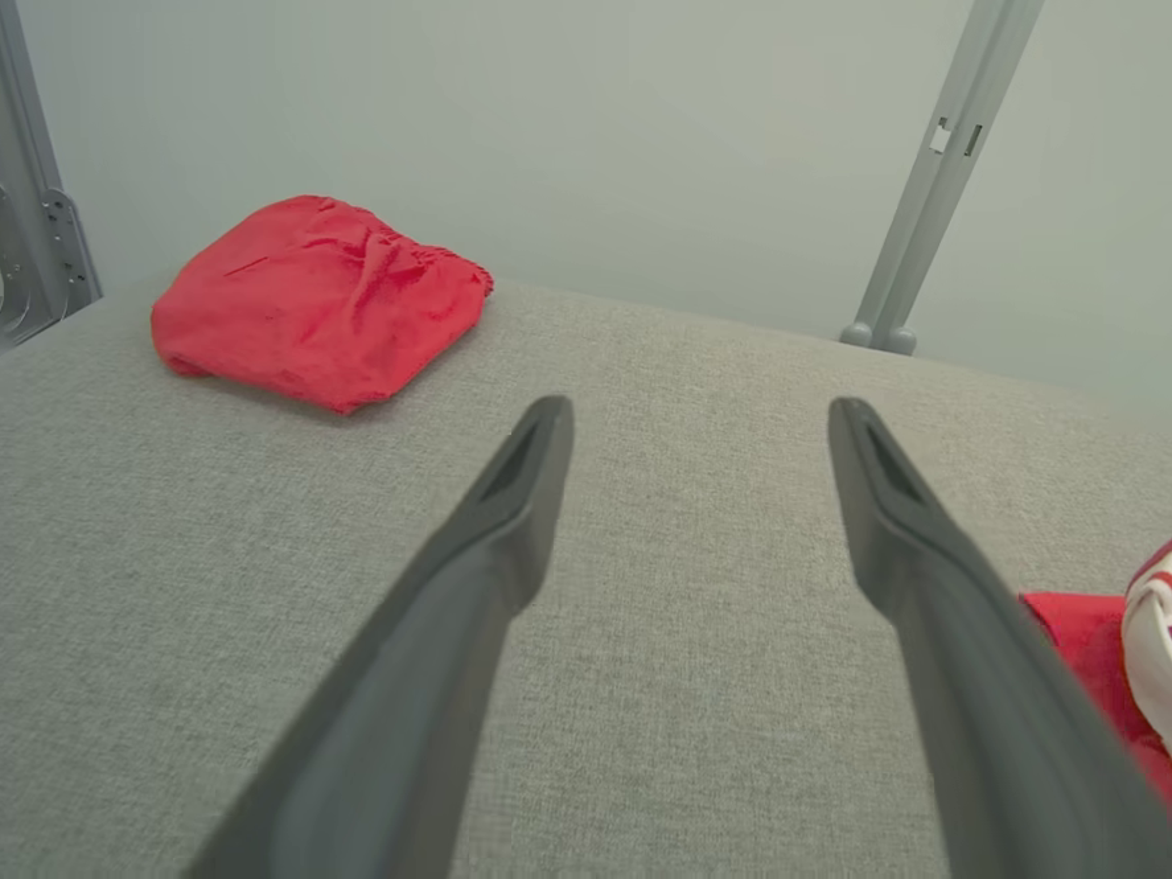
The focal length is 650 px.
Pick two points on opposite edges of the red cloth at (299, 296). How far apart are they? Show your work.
Actual span ≈ 16.7 cm
Edges: (183, 268), (459, 335)
Apparent span = √((459 - 183)² + (335 - 268)²) = 284 px
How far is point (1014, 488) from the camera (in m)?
0.359
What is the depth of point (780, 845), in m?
0.197
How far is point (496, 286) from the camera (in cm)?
44.4
